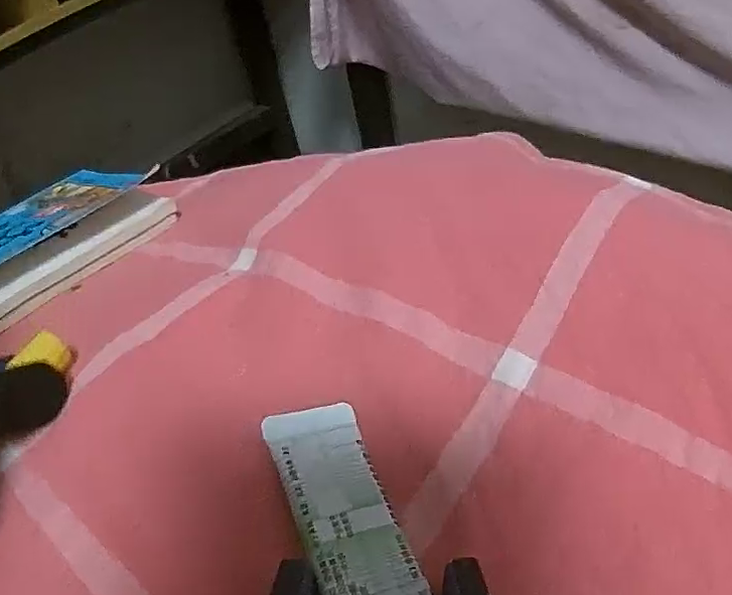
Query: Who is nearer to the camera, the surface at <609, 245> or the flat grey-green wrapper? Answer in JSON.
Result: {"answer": "flat grey-green wrapper"}
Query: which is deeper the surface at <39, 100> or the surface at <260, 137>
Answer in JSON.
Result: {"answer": "surface at <260, 137>"}
